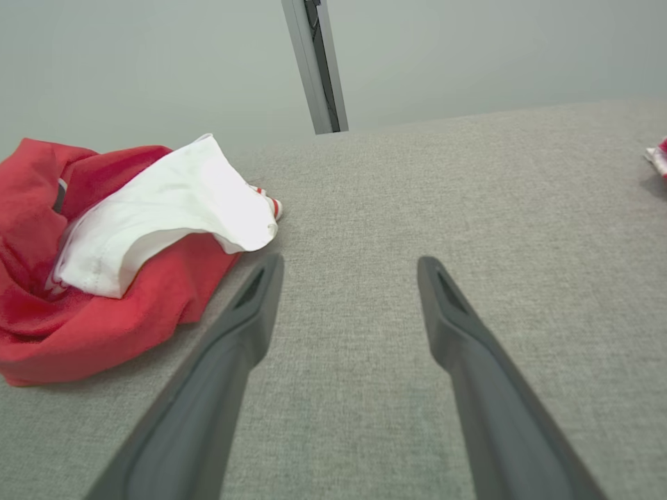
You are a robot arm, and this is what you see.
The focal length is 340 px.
In the real scene, the garment at [85, 242] and the point at [367, 98] are separated by 59cm, point to point.
The garment at [85, 242] has a depth from the camera of 17cm.
The point at [367, 98] lies at roughly 65cm from the camera.
The scene depth at the point at [506, 96] is 60cm.
As far as I can tell, the point at [354, 408] is 14cm from the camera.
Ranking the point at [151, 168] and the point at [151, 78] by depth, the farther comes out as the point at [151, 78].
Looking at the point at [324, 321] and the point at [466, 378], what sits nearer the lens is the point at [466, 378].
